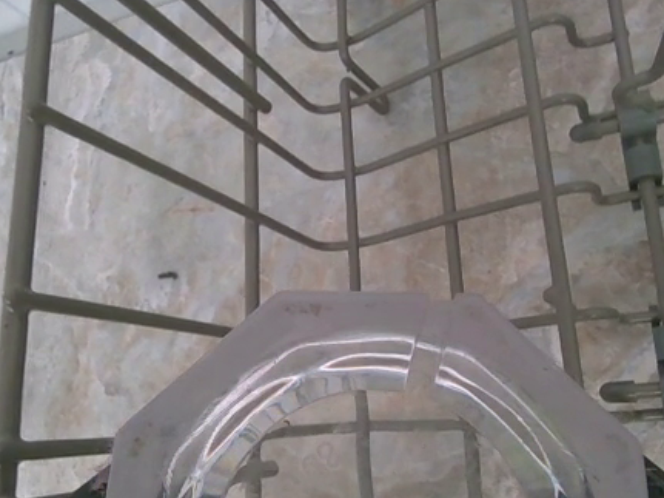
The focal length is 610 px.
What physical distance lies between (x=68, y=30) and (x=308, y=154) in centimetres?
23.0

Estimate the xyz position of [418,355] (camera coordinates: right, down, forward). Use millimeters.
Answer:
(12, 15, 83)

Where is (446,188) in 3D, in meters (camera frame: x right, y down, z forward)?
(0.048, -0.025, 0.251)

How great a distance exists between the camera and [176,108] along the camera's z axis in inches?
13.64

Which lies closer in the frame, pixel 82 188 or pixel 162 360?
pixel 162 360

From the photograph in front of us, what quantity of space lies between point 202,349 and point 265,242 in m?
0.060

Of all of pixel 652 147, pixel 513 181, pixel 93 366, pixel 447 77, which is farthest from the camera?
pixel 93 366

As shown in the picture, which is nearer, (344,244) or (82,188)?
(344,244)

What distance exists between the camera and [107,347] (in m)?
0.326

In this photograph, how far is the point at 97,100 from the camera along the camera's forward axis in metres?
0.380

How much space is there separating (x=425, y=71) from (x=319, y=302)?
0.210 meters

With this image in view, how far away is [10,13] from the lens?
453 millimetres

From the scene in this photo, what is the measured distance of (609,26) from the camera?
241 mm

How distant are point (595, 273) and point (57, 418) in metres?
0.283

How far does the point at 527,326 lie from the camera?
0.226 m

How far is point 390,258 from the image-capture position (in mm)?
261

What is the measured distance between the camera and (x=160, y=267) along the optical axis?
1.057 feet

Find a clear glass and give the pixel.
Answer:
(361,483)
